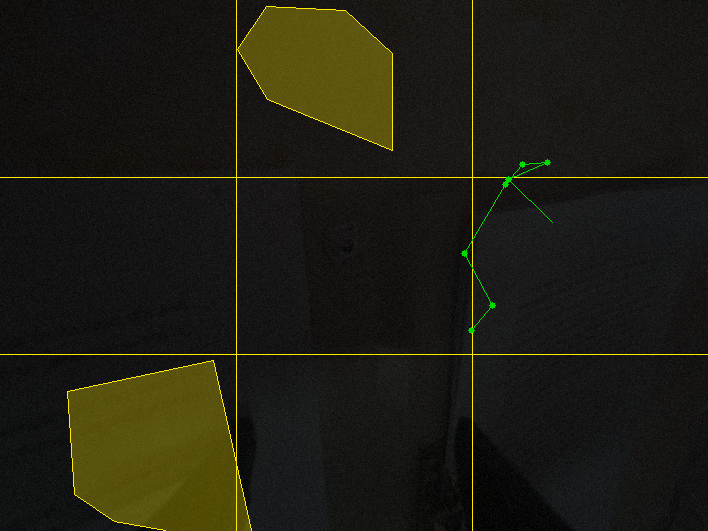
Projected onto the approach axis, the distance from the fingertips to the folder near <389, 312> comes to 0.03 m.
